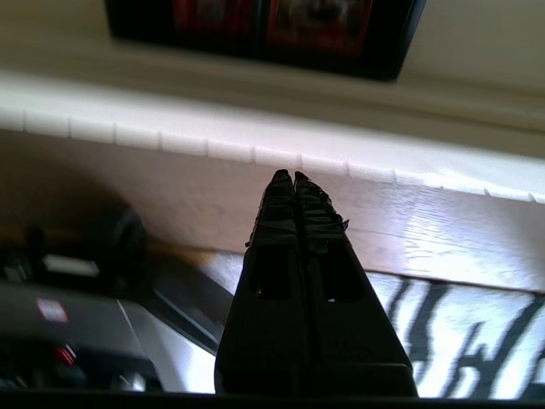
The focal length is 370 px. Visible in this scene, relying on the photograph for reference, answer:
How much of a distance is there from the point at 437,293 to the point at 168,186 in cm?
54.1

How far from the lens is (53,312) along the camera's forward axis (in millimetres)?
452

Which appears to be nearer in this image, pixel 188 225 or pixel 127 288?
pixel 127 288

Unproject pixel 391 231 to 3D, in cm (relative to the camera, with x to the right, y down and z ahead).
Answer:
(21.2, 4.8, 65.9)

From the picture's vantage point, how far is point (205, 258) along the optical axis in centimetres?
69.2

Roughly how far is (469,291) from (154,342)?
57.6cm

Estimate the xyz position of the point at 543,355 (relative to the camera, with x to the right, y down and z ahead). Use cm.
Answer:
(54.6, 30.5, 75.0)

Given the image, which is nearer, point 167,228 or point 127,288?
point 127,288

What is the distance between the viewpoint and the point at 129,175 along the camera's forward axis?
25.09 inches

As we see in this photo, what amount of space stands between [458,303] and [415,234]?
0.176 m

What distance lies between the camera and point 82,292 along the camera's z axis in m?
0.449

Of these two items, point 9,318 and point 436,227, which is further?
point 436,227

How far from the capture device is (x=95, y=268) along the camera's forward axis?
1.619ft

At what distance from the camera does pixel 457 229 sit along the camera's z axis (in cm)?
65.8

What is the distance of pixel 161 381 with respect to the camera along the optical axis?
18.26 inches

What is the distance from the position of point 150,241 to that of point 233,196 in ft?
0.598

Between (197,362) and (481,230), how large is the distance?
20.85 inches

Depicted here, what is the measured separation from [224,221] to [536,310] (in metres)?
0.624

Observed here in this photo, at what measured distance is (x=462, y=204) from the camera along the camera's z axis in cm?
63.9

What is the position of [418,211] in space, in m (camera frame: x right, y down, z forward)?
(0.253, 0.012, 0.643)

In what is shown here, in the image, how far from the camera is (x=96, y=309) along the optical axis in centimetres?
44.6
